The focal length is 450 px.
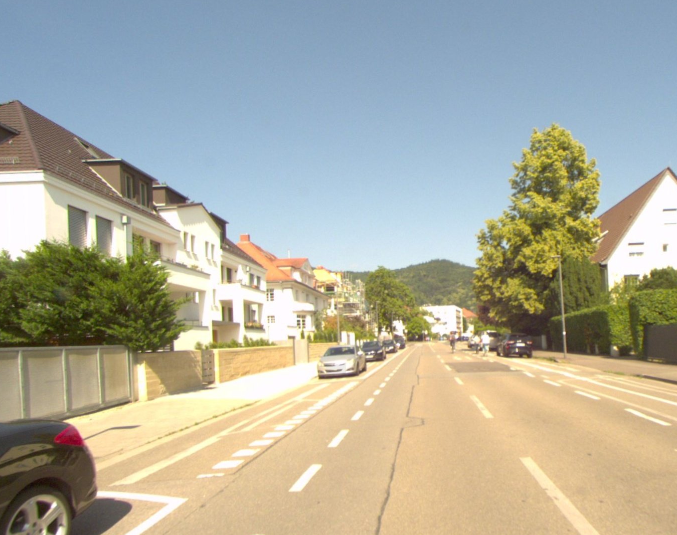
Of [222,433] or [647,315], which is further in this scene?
[647,315]

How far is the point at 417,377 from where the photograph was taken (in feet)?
57.6

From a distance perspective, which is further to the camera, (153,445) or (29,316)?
(29,316)

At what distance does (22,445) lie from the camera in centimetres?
372

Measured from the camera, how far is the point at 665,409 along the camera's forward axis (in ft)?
27.3

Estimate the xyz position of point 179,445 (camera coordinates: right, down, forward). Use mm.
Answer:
(-2742, 3201, 8393)

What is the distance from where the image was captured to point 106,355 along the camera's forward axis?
12.7 metres

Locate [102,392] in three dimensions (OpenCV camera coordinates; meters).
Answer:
(-5.73, 3.21, 12.39)

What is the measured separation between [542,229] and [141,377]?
32512mm

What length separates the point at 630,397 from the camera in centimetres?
1025

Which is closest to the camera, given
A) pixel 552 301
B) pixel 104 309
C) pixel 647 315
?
pixel 104 309

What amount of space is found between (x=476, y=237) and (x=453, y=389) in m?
27.9

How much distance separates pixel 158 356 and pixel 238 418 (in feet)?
15.5

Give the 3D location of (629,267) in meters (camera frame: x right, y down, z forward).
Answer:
(25.07, -0.22, 35.54)

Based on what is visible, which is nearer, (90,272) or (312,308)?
(90,272)

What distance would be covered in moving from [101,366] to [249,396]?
4.24 metres

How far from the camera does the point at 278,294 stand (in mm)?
53511

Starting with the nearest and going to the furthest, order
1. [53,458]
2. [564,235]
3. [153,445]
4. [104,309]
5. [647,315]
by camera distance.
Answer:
[53,458], [153,445], [104,309], [647,315], [564,235]

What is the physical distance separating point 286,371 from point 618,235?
32346mm

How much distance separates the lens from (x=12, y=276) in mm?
13261

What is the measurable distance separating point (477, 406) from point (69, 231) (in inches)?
708

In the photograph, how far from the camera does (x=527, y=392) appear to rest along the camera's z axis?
472 inches

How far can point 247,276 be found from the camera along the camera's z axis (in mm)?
37871
